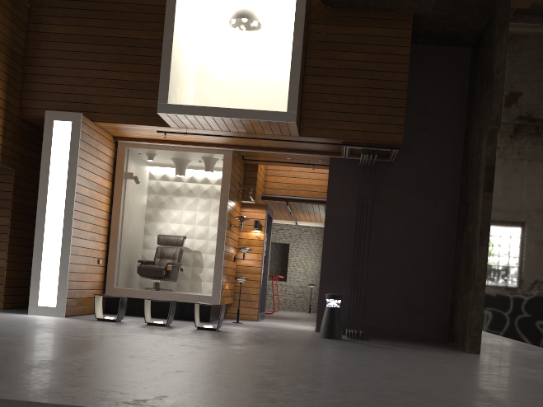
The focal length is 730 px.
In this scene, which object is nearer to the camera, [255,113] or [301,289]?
[255,113]

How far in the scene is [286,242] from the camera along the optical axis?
22.1 meters

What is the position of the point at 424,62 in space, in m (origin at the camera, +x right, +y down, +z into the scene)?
(2.64, -2.41, 12.81)

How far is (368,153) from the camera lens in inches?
453

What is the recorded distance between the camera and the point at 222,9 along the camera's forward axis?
12.6 metres

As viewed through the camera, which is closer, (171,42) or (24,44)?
(171,42)

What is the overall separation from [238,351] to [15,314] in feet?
14.8

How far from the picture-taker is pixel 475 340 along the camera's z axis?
33.6 feet

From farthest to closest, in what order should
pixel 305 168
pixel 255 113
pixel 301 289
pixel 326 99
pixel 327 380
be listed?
pixel 301 289
pixel 305 168
pixel 326 99
pixel 255 113
pixel 327 380

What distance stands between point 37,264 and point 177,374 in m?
6.13

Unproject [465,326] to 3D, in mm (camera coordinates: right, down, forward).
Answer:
(2910, 1842, 10775)

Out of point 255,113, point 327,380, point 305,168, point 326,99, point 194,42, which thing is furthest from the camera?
point 305,168

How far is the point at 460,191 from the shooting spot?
40.9 feet

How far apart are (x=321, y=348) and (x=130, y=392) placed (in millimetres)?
4752

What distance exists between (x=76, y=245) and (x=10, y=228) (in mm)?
1226

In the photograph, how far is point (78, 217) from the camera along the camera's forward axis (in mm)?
11298

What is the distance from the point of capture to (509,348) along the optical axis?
12045 millimetres

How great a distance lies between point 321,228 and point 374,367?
14.8 metres

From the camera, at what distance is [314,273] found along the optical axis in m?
21.9

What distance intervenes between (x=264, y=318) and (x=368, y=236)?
14.5 ft

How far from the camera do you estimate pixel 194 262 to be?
14288 mm

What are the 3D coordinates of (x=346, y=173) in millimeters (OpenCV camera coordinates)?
(1297, -514, 12697)
